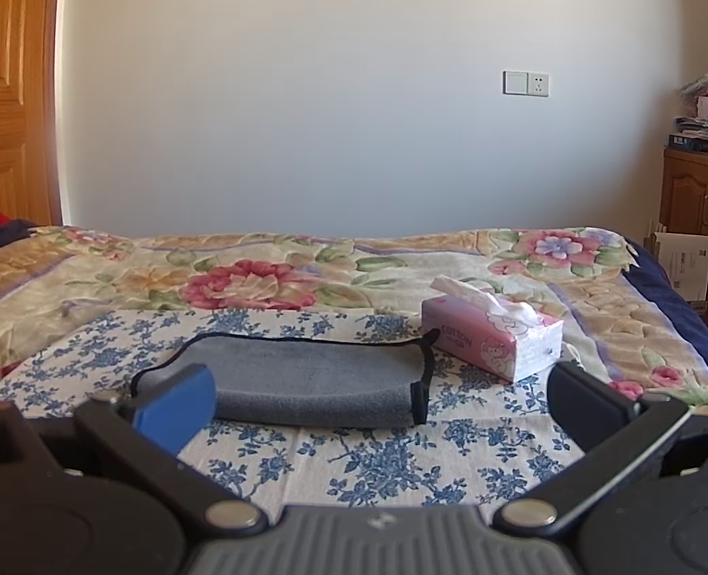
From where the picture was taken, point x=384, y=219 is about 1.80 meters away.
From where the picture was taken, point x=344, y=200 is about 1.80 meters away.
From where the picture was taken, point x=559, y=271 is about 0.90 meters away.
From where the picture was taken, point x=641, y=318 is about 0.68 meters away.
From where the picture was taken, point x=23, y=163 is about 1.62 meters away.
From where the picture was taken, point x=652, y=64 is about 1.49 meters away.
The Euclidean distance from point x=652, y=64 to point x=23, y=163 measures 2.43 meters.
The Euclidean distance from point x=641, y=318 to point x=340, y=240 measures 0.63 meters.
